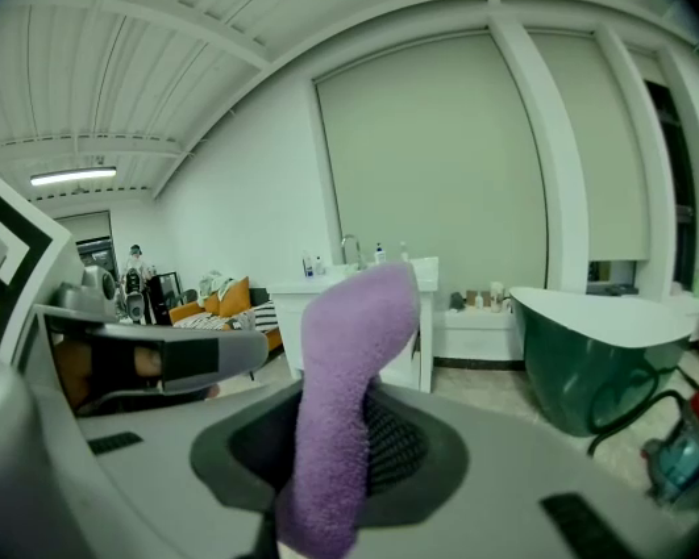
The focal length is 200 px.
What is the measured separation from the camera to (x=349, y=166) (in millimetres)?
1441

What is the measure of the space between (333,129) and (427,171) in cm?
84.0

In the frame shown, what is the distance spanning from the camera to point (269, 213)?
166.5cm

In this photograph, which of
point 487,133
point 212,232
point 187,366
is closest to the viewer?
point 187,366

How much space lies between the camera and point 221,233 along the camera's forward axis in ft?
6.718

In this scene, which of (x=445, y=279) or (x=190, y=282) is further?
(x=190, y=282)

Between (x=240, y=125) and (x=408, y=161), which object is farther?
(x=240, y=125)

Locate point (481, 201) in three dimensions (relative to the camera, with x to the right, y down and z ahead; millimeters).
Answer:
(870, -507, 1141)

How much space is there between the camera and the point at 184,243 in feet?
8.437

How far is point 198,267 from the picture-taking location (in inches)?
98.81

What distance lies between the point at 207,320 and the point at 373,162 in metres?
2.247

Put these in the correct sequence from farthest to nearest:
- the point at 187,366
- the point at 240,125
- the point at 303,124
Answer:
1. the point at 240,125
2. the point at 303,124
3. the point at 187,366

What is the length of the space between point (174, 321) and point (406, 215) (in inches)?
112.20

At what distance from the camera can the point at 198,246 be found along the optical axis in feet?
7.813

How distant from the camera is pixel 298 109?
1.306 m

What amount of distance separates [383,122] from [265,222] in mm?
1304

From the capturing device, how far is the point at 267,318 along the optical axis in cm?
151.5

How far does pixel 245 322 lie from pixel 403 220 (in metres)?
1.393

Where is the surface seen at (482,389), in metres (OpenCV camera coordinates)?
(0.828, 0.677, 1.019)

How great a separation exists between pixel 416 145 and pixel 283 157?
41.71 inches

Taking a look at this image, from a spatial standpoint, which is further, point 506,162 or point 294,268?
point 294,268

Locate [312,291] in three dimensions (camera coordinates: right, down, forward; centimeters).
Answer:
(-19.6, 6.4, 104.2)

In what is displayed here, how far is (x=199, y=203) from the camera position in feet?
7.095
